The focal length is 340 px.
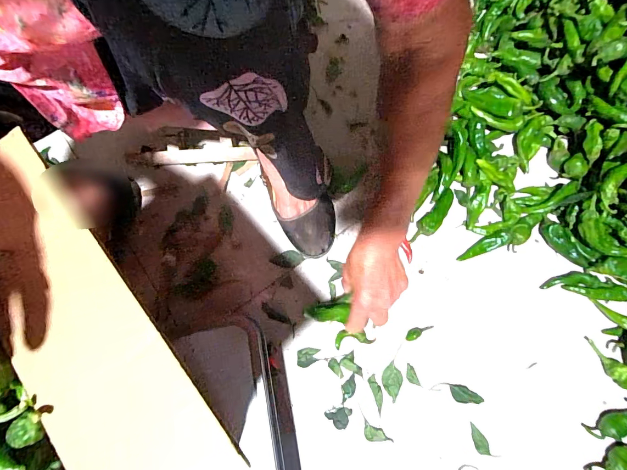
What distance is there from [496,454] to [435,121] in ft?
1.450

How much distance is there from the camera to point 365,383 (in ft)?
1.596

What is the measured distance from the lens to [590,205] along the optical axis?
0.479m

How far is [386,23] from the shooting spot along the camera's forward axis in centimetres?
28.2

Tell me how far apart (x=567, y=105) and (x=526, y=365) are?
0.406m

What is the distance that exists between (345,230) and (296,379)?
239 millimetres

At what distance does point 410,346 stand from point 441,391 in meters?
0.072

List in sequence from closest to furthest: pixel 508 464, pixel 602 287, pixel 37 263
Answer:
pixel 37 263, pixel 508 464, pixel 602 287

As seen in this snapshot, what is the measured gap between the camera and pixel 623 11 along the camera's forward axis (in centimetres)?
47.5

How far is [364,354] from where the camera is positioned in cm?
49.9

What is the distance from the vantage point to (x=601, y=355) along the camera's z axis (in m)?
0.492

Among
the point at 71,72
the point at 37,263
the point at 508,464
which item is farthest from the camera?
the point at 508,464

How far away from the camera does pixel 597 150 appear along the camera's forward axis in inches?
20.09

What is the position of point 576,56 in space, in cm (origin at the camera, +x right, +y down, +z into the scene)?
(39.2, -26.5, 50.4)

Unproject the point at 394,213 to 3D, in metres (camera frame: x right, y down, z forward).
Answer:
(0.091, -0.024, 0.382)

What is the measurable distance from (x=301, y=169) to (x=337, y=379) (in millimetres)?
308

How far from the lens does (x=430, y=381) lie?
486 mm

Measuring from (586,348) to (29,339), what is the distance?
65.5 cm

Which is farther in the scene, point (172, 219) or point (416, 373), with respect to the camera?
point (172, 219)

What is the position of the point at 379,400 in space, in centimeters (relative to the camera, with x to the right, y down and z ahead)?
(9.3, 23.4, 48.0)

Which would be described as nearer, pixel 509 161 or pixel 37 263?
pixel 37 263

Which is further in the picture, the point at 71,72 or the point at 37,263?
the point at 71,72

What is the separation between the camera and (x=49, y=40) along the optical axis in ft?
0.797
